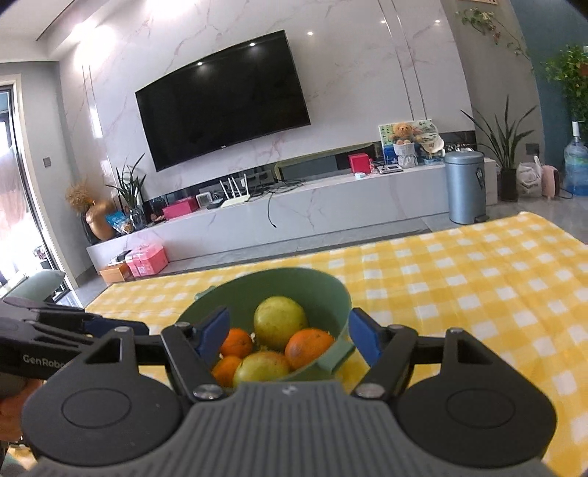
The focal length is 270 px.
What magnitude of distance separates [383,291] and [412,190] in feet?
4.541

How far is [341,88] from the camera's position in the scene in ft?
5.214

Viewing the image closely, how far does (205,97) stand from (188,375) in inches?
78.12

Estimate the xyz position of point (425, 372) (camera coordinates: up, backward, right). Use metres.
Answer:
(-0.120, -0.220, 0.130)

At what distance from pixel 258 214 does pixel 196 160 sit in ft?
2.250

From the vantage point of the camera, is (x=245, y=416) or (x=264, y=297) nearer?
(x=245, y=416)

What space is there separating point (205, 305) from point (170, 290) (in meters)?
0.287

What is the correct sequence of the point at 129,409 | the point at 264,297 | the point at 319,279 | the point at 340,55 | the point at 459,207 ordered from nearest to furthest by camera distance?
the point at 129,409 < the point at 319,279 < the point at 264,297 < the point at 459,207 < the point at 340,55

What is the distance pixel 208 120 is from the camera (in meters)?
1.709

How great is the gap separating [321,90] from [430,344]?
187.7 cm

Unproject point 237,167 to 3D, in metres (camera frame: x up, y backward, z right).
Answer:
(0.579, -1.916, -0.384)

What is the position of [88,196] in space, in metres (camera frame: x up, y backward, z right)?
(0.478, -2.032, -1.887)

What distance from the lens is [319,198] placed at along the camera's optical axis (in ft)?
5.478

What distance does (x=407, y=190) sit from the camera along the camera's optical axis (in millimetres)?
1563

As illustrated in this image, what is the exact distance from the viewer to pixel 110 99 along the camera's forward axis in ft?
5.783

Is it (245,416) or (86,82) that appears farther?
(86,82)

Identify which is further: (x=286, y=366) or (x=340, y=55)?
(x=340, y=55)

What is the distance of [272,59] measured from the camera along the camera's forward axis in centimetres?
147.6

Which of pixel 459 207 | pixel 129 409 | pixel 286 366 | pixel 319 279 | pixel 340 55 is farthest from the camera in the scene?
pixel 340 55

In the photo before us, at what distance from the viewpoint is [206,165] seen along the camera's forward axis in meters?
1.929

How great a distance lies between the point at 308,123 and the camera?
5.375 ft

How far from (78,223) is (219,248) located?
1705 millimetres

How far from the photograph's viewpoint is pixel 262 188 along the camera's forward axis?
76.28 inches
